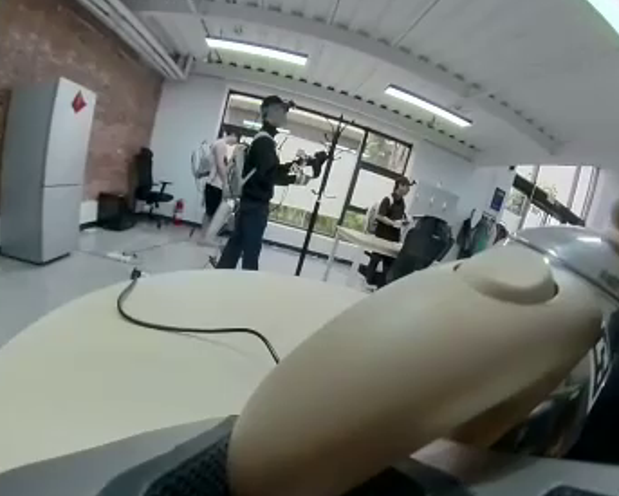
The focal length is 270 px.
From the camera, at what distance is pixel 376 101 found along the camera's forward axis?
4.628 metres

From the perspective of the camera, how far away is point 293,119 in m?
4.888

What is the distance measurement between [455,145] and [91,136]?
5962mm

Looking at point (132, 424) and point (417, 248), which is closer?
point (132, 424)

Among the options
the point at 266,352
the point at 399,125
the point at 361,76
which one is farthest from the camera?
the point at 399,125

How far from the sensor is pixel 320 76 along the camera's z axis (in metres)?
4.196

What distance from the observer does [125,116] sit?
10.848 ft

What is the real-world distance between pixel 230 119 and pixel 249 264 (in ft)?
11.412

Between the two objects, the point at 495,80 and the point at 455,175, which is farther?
the point at 455,175

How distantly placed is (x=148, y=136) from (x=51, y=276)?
3.416 meters

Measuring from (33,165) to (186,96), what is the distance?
338.5cm

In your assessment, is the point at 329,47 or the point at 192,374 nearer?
the point at 192,374

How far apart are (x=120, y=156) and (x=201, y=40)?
2079mm

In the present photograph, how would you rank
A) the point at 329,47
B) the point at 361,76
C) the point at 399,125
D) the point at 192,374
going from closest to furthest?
the point at 192,374, the point at 329,47, the point at 361,76, the point at 399,125

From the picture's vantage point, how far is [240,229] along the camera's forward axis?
222.0cm

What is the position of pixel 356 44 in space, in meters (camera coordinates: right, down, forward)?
(0.559, -2.281, 2.751)

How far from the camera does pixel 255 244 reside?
2250mm

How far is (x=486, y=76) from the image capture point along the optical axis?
2694 mm

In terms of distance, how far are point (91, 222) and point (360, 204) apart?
456.9 cm

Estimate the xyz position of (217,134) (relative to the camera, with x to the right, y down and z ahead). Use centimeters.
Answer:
(-154.9, -201.3, 446.4)

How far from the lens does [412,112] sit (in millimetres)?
4584

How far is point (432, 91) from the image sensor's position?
11.636 ft

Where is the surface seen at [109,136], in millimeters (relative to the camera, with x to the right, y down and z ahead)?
(-2640, -1610, 3046)
